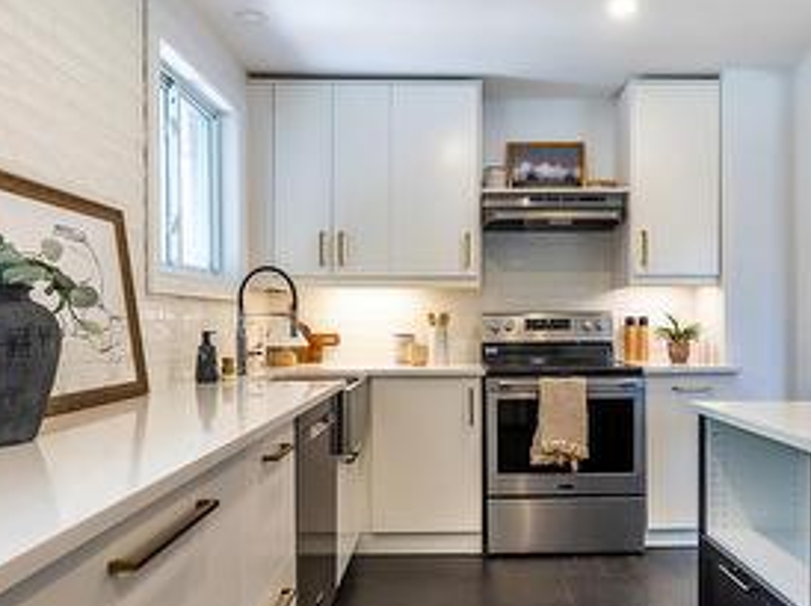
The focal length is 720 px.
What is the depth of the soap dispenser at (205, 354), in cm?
271.1
